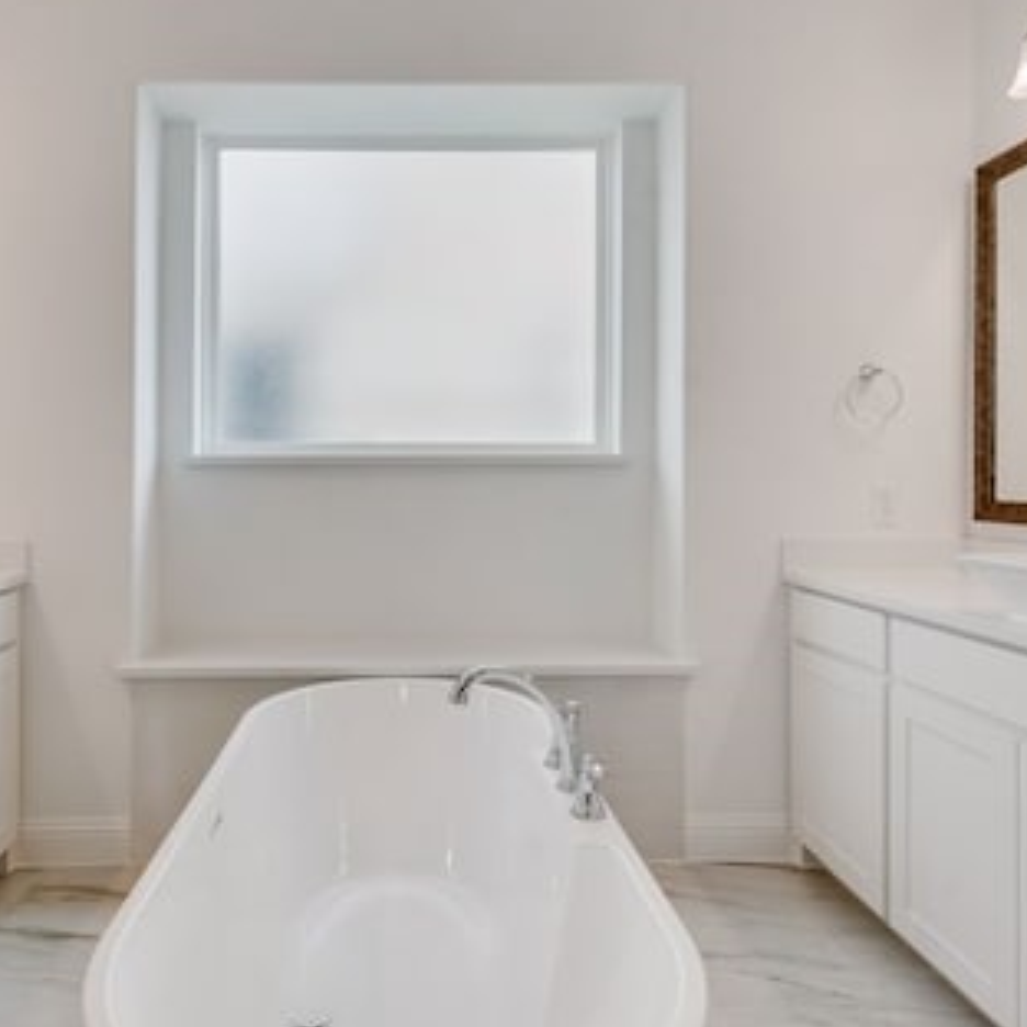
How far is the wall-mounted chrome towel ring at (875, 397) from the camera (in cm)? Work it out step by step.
Edges: (871, 362), (871, 432)
Actual span ≈ 20.2 cm
Apparent span = 432 − 362 = 70 px
Focal length ≈ 920 px
Distance = focal length × actual span / apparent span = 920 × 20.2 / 70 = 265.5 cm
